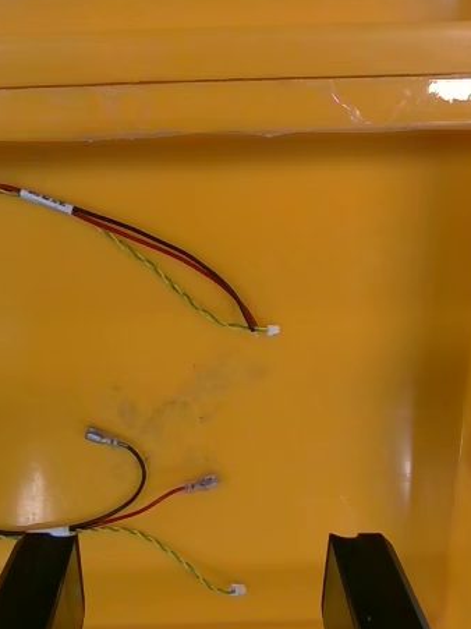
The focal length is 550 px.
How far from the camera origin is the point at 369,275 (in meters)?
0.257

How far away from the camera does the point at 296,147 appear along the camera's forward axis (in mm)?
235

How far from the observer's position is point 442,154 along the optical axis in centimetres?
24.1

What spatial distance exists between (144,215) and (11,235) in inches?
2.36

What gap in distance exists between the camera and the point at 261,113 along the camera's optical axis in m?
0.168

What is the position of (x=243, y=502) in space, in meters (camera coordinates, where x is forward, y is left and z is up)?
(0.293, -0.004, -0.098)

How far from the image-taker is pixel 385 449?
28.9cm

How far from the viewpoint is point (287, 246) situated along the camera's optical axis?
9.81 inches

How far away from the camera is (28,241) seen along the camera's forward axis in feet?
0.788

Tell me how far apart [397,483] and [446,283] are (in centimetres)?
10.9

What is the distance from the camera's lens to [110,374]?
26.4cm

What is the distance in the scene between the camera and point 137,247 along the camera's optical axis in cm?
24.4

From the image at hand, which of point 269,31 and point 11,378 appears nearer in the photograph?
point 269,31

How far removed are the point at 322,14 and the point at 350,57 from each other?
7.0 cm

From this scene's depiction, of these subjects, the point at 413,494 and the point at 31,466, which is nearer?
the point at 31,466

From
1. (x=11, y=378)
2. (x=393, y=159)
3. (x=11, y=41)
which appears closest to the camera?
(x=11, y=41)

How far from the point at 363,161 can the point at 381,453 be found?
0.148 meters

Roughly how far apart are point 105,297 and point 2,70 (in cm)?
11.4

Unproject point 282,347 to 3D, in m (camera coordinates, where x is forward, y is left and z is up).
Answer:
(0.266, -0.022, -0.016)

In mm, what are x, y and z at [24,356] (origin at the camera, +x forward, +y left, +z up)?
(258, 100, -20)

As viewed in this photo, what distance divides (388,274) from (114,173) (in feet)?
0.432

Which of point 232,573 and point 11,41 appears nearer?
point 11,41

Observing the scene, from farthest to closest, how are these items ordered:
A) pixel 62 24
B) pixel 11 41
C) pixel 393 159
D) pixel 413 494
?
pixel 413 494, pixel 393 159, pixel 62 24, pixel 11 41
